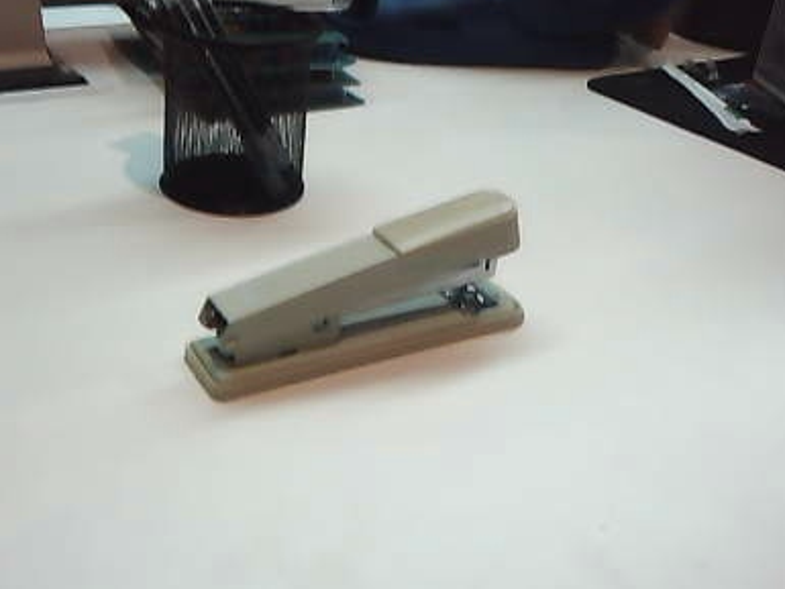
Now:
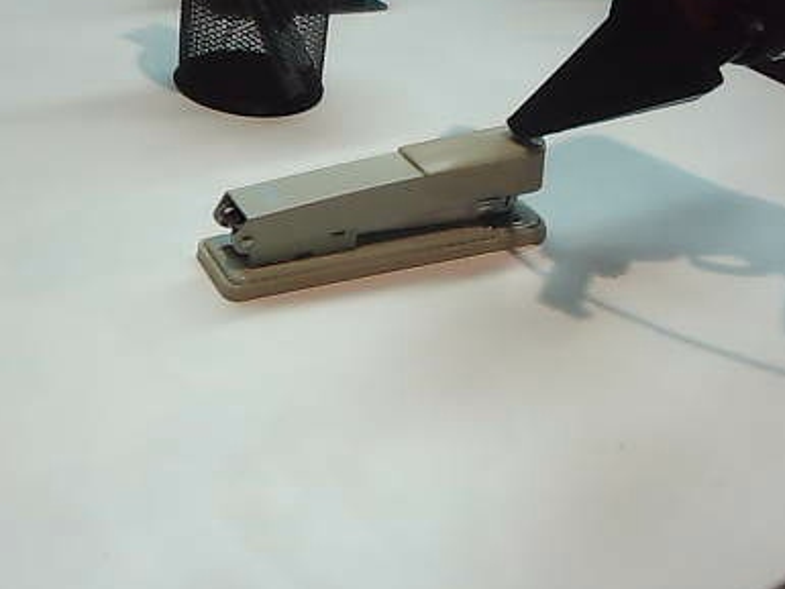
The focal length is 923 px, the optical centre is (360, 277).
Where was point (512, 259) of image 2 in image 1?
[492, 343]
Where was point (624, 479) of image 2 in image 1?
[612, 559]
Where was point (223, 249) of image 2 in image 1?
[208, 351]
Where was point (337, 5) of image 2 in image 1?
[315, 103]
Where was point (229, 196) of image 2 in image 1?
[211, 301]
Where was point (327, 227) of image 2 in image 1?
[309, 318]
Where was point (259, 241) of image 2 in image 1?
[243, 341]
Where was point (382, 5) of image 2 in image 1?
[359, 100]
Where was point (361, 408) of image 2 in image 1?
[349, 501]
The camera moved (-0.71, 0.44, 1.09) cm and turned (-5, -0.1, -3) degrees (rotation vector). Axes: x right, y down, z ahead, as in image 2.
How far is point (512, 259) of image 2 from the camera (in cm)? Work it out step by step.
Same point in image 1: (492, 343)
Lens distortion: small
Without the rotation = (492, 343) rotated by (5, 0.1, 3) degrees = (492, 269)
Shift in x = 492 - 512 = -20 px
Pixels from centre = 492 - 360 = 132 px
Depth = (focal length * move right - pixels from centre * move ahead) / shift = (923 * (-0.71) - 132 * 1.09) / (-20) = (-655.33 - 143.88) / (-20) = -799.21 / (-20) = 40.0 cm
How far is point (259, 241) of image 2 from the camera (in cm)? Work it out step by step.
Same point in image 1: (243, 341)
Lens distortion: small
Without the rotation = (243, 341) rotated by (5, 0.1, 3) degrees = (244, 254)
Shift in x = 244 - 259 = -15 px
Pixels from centre = 244 - 360 = -116 px
Depth = (focal length * move right - pixels from centre * move ahead) / shift = (923 * (-0.71) - (-116) * 1.09) / (-15) = (-655.33 - (-126.44)) / (-15) = -528.89 / (-15) = 35.3 cm
